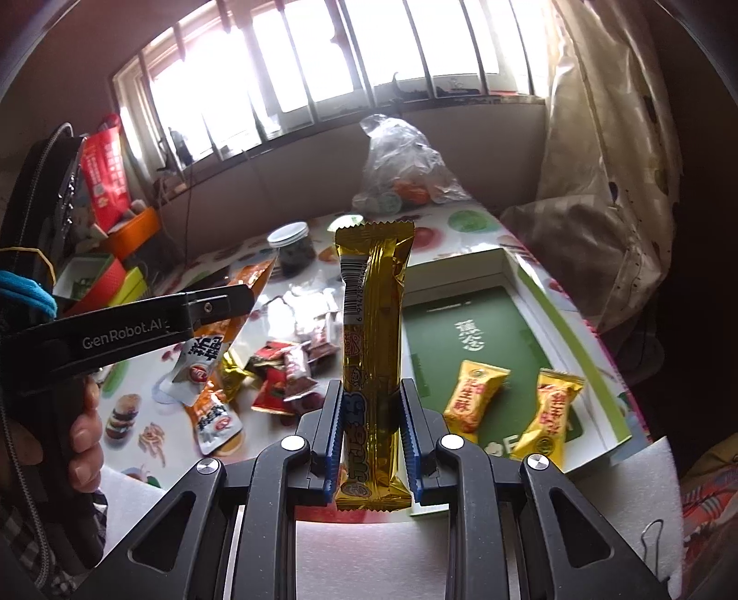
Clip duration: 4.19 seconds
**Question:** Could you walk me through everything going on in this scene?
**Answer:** A black gripper holds a gold-wrapped snack upright above a table covered with a colorful cloth. Behind it are a pile of wrapped snacks, a green and white open box with two yellow packets inside, a lidded jar and a clear plastic bag. A bright barred window and a pale curtain fill the background, and a hand grips another black device on the left.

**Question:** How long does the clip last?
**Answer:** The clip lasts 4.19 seconds.

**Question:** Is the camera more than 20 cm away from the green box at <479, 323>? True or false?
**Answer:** true

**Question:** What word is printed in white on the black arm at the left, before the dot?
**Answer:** GenRobot

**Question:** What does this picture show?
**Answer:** It shows a black gripper holding a gold-wrapped snack in front of a table of packaged treats near a bright window.

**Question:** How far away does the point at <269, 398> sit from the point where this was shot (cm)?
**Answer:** 23.8 cm

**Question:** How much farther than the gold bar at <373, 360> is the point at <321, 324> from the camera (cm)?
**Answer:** 19.4 cm

